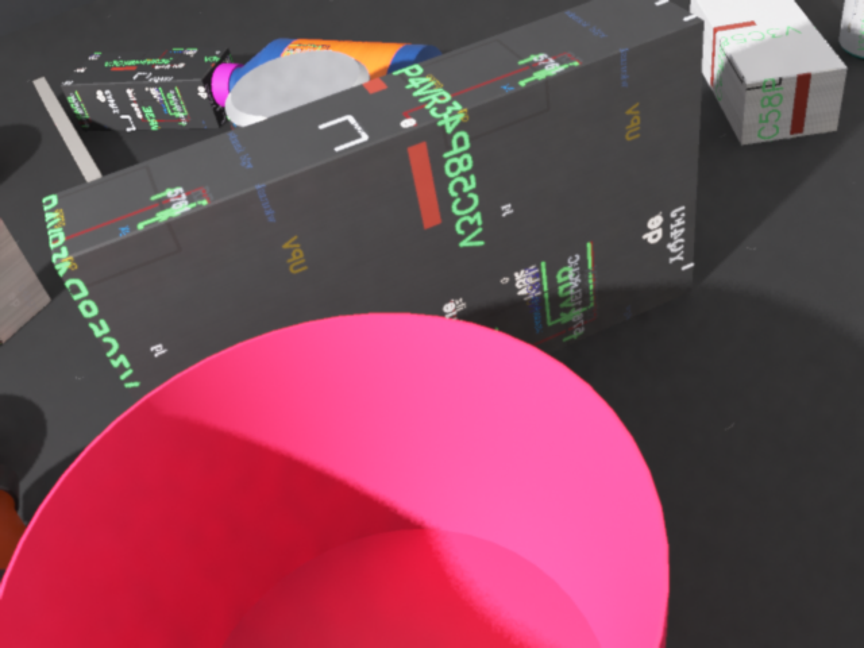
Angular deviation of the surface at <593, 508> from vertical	5 degrees
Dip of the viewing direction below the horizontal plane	42 degrees
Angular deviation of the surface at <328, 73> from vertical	90 degrees
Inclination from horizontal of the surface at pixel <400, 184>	90 degrees
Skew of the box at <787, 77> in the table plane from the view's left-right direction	89 degrees
